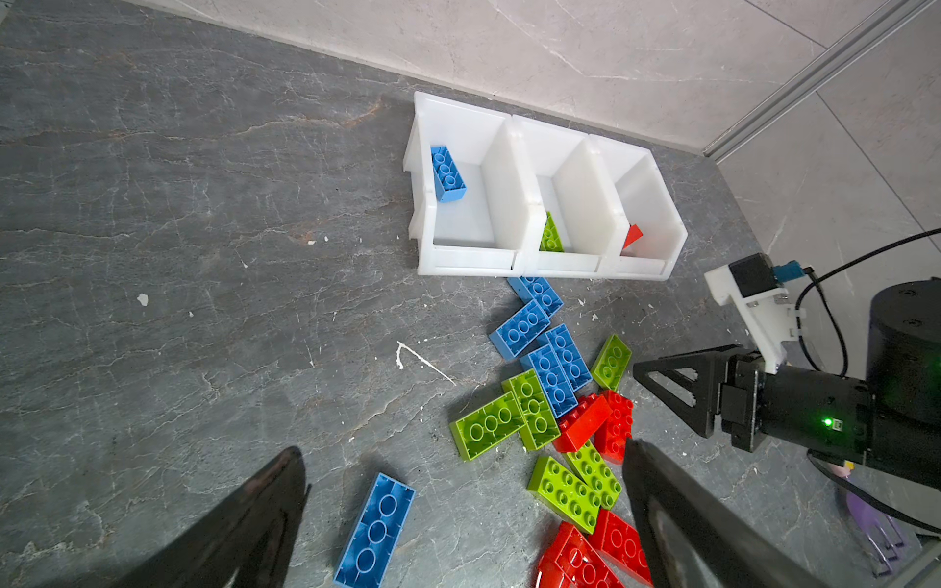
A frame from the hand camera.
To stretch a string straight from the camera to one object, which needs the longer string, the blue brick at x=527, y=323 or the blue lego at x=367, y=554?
The blue brick
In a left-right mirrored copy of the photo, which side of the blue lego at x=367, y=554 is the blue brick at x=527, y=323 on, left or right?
Left
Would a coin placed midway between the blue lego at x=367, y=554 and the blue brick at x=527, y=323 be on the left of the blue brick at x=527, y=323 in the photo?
Yes
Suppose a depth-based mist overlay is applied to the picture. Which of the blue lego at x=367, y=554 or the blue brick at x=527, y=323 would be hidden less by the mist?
The blue lego
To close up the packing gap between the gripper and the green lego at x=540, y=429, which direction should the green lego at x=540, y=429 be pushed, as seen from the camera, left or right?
Left
